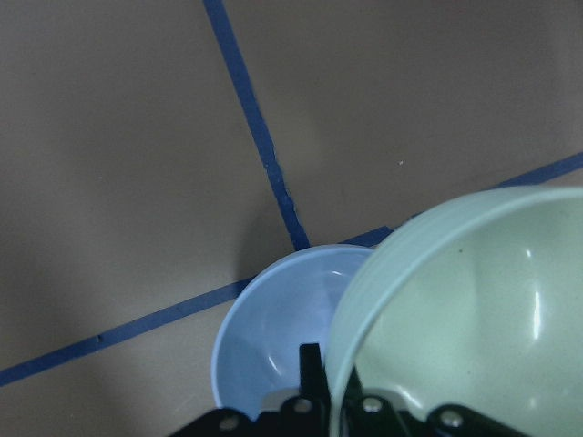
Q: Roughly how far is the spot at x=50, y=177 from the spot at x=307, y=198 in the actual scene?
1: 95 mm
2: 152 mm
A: 2
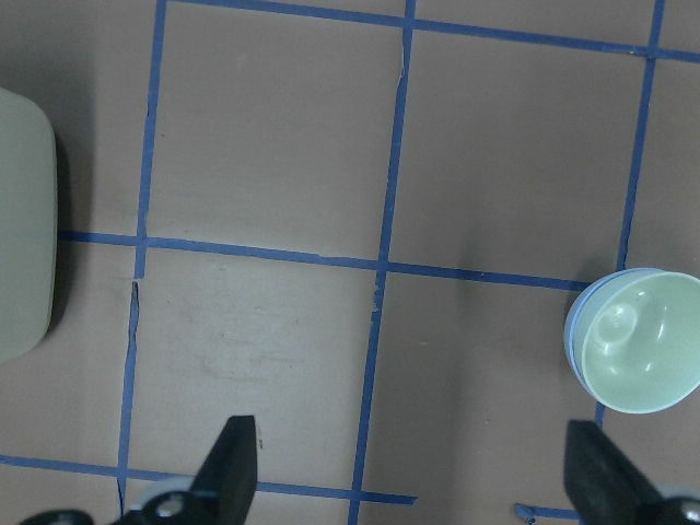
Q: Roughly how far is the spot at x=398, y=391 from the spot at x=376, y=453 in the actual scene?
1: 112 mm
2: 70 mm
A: 2
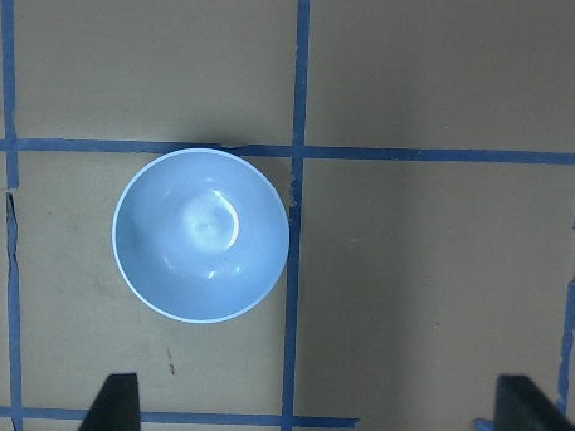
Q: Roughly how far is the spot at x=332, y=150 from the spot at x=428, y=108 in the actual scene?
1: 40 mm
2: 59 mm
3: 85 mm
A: 3
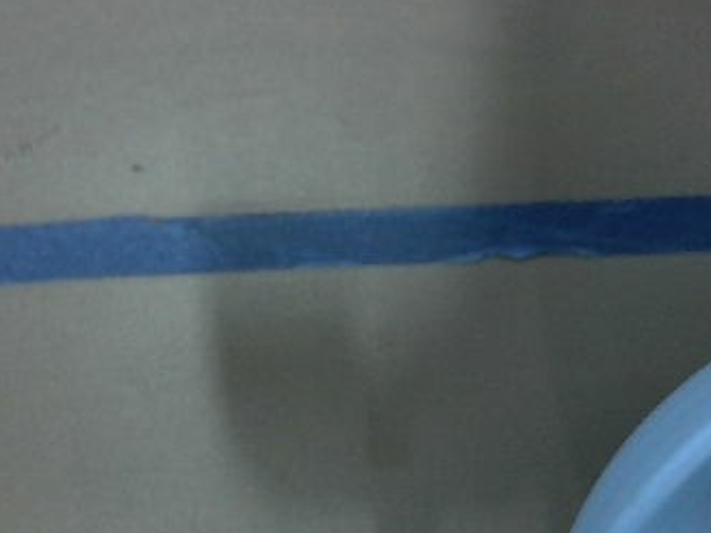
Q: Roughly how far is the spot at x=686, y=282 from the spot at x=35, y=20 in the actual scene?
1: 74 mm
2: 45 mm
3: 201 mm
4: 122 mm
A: 4
